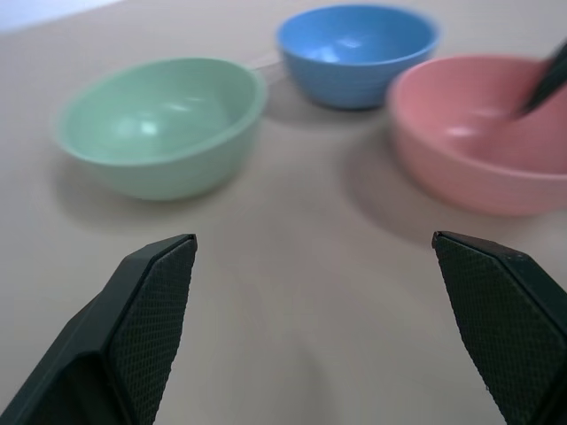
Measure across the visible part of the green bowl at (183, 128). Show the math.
Actual size ≈ 12.6 cm
Edge pixels: (57, 134), (257, 125)
Size in the image = √((257 - 57)² + (134 - 125)²) = 200 px
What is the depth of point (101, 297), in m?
0.065
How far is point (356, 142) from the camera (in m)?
0.272
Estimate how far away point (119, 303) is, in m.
0.063
